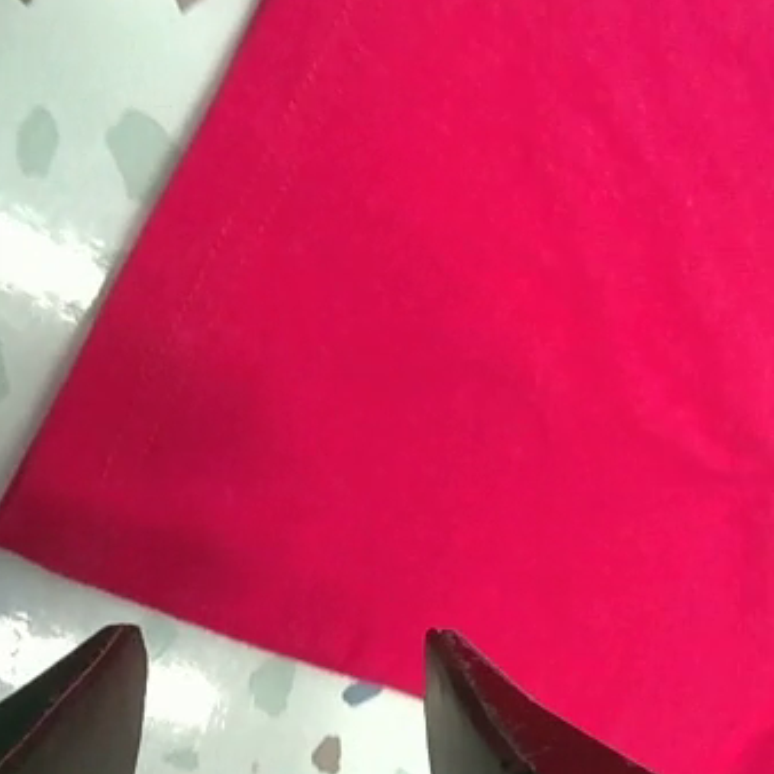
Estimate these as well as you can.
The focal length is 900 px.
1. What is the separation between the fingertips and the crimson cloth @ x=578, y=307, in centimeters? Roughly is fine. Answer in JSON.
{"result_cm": 13}
